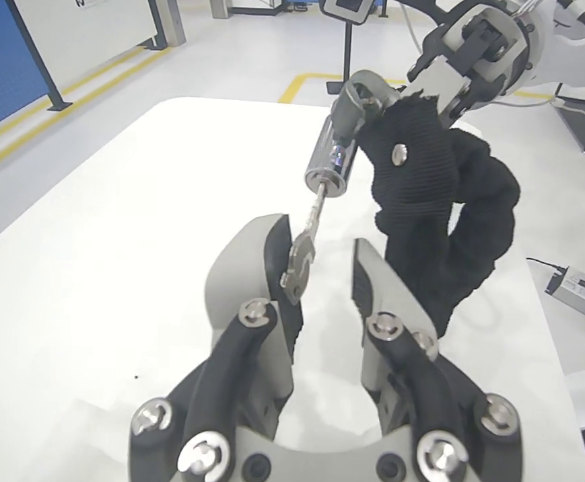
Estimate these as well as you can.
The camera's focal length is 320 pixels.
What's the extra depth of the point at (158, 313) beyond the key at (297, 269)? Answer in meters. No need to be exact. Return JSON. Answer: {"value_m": 0.19}
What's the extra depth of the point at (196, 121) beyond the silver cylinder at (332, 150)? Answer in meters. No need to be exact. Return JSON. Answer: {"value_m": 0.45}
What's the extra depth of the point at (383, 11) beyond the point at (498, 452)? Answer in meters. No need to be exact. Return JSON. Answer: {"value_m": 3.65}
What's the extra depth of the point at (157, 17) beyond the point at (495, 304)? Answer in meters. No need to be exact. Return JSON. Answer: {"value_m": 2.85}
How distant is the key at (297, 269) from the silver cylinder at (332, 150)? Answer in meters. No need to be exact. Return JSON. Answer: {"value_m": 0.05}
